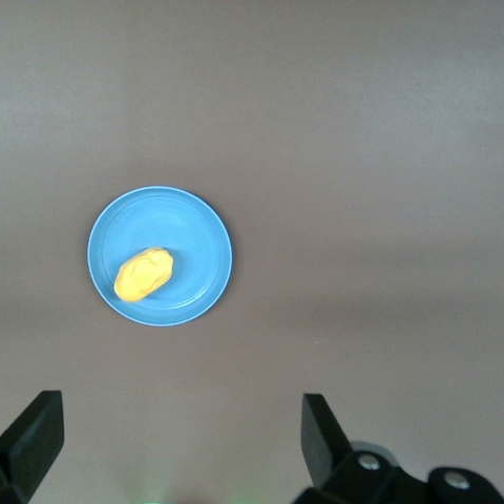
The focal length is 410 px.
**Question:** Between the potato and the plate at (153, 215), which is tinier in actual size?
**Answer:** the potato

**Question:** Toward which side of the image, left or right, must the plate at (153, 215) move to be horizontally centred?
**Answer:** right

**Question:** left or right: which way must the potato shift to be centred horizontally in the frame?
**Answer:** right

